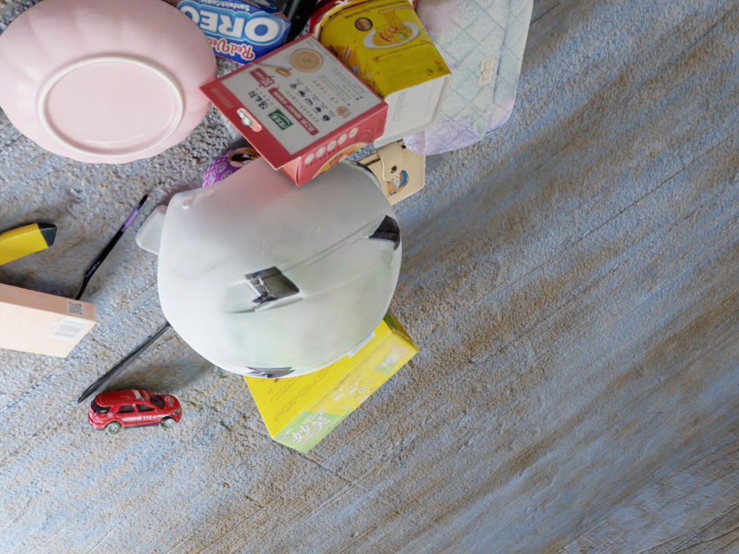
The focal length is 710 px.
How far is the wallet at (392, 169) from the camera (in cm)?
85.5
